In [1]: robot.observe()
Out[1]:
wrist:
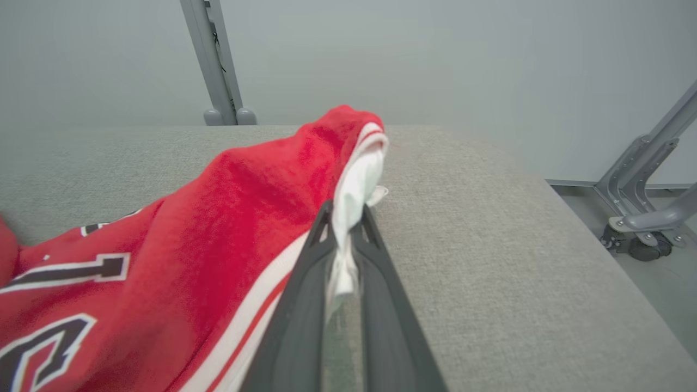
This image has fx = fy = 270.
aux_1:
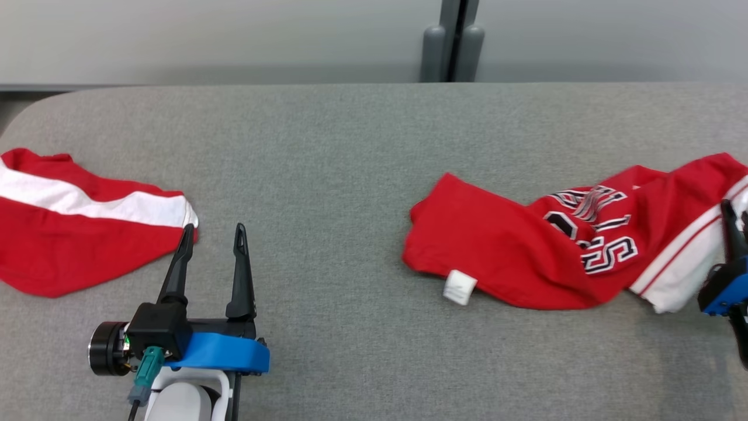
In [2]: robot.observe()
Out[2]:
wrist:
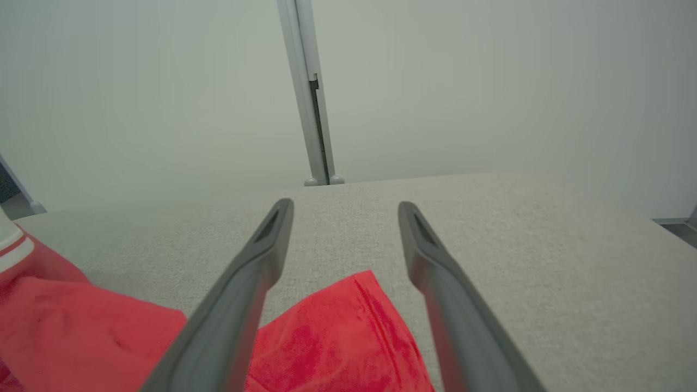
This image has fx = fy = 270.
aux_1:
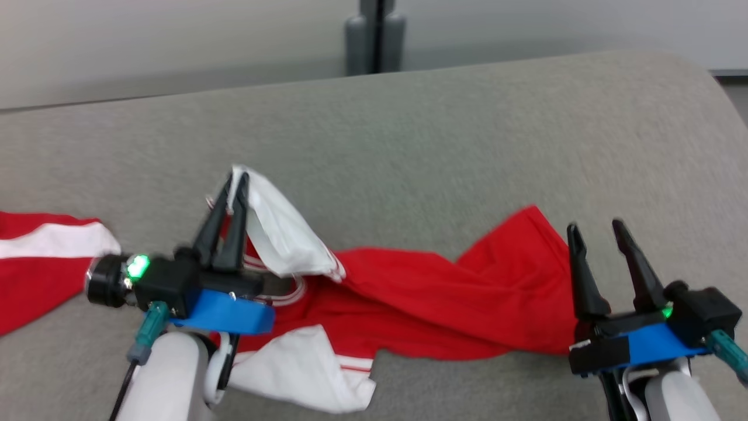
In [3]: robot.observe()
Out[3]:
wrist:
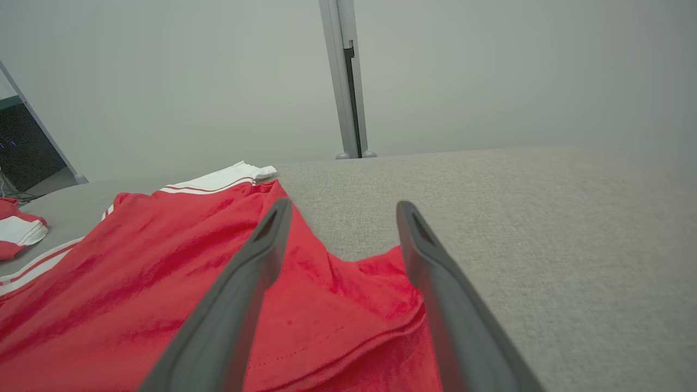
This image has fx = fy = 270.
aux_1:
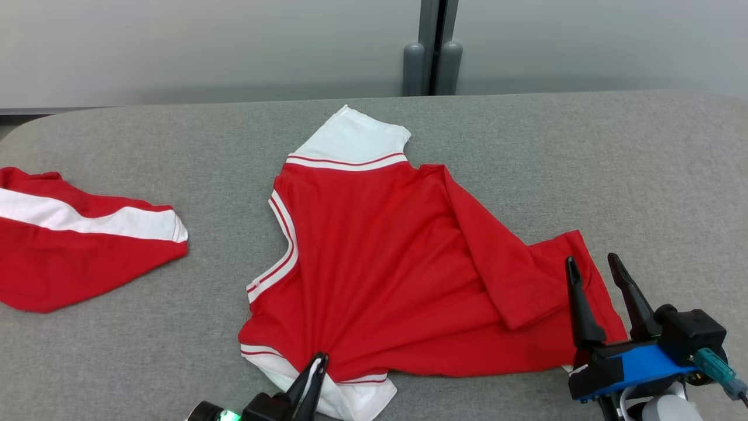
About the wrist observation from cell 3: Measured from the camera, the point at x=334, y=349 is 144 millimeters away.
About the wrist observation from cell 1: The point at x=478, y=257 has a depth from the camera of 190 millimeters.
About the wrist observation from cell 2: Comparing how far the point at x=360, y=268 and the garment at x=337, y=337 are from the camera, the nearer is the garment at x=337, y=337.
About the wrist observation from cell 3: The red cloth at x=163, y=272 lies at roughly 214 millimeters from the camera.
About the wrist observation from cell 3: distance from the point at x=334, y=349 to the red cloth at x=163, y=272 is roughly 161 millimeters
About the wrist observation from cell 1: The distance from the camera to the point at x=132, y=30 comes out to 449 millimeters.
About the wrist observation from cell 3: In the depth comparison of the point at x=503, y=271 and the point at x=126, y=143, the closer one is the point at x=503, y=271.
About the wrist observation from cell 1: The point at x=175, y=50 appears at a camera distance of 478 millimeters.
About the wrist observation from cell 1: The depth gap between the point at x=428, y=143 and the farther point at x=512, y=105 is 277 millimeters.
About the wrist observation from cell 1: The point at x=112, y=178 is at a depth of 226 millimeters.
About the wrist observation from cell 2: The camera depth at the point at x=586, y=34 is 499 millimeters.
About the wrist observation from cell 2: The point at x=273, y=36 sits 552 millimeters from the camera.
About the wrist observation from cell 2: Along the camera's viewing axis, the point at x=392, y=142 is 650 millimeters out.
